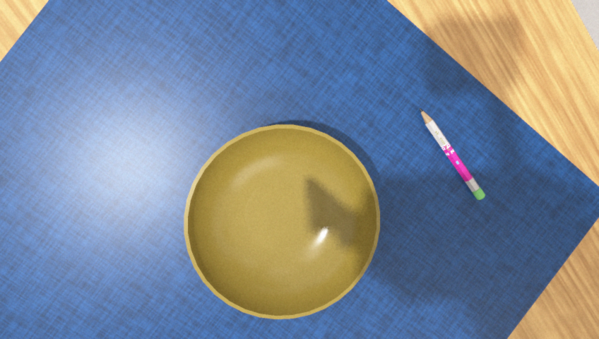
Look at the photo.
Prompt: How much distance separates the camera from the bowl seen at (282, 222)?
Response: 16.0 inches

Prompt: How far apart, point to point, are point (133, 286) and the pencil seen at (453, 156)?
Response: 12.1 inches

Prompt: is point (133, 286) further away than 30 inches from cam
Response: no

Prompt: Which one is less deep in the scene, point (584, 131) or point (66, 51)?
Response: point (66, 51)

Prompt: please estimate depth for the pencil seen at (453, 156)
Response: 16.5 inches

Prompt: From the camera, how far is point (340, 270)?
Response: 15.6 inches

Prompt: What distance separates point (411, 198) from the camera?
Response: 16.8 inches

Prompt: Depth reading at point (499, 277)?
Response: 17.5 inches

